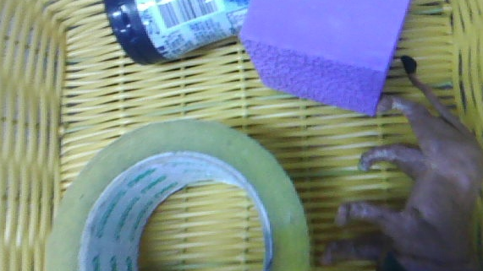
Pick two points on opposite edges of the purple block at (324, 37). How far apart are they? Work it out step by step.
Real span ~ 6.1 cm
Edges: (246, 17), (392, 55)
Span in pixels = sqrt((392 - 246)**2 + (55 - 17)**2) = 151 px
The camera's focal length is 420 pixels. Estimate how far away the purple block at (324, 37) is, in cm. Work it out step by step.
Distance from the camera = focal length * real span / span in pixels = 420 * 6.1 / 151 = 17.0 cm
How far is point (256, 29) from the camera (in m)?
0.171
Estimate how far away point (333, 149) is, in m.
0.220
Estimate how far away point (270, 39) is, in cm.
17.0
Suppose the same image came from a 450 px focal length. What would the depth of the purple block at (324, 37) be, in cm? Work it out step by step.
Distance from the camera = focal length * real span / span in pixels = 450 * 6.1 / 151 = 18.2 cm
